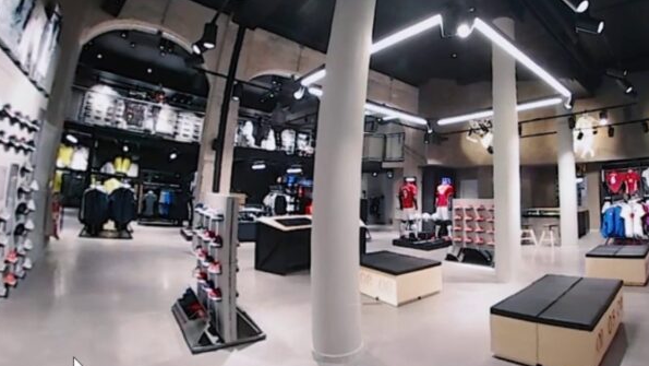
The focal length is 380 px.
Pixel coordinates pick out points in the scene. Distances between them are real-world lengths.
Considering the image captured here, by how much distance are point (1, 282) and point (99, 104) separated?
318 inches

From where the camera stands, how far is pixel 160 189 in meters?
13.7

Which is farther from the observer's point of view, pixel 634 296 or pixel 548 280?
pixel 634 296

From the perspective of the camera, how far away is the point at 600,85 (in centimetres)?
1239

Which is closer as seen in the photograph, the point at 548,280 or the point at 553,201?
the point at 548,280

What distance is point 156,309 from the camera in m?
4.29

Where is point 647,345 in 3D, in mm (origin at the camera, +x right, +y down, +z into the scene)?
(2824, 1388, 3873)

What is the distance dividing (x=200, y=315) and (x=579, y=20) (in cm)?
611

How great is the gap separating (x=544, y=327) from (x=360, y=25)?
9.20 feet

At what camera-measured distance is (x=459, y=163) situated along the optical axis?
50.6 ft

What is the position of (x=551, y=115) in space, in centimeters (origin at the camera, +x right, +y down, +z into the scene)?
(743, -238, 1323)

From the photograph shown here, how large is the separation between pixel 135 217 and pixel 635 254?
42.1ft

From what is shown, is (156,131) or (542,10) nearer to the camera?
(542,10)

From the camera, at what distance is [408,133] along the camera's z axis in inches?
605

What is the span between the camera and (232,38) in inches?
334

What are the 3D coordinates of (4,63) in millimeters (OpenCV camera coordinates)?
(-2930, -1091, 3119)

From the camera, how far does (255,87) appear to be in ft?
39.9

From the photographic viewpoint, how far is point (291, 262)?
686cm

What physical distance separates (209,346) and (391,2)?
661 centimetres

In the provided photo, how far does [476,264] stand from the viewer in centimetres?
814

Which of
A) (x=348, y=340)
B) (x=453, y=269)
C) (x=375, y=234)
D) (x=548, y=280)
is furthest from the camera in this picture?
(x=375, y=234)

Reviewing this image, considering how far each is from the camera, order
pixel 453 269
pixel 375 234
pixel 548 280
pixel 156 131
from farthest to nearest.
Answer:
pixel 375 234 → pixel 156 131 → pixel 453 269 → pixel 548 280

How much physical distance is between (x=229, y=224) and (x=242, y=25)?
6558mm
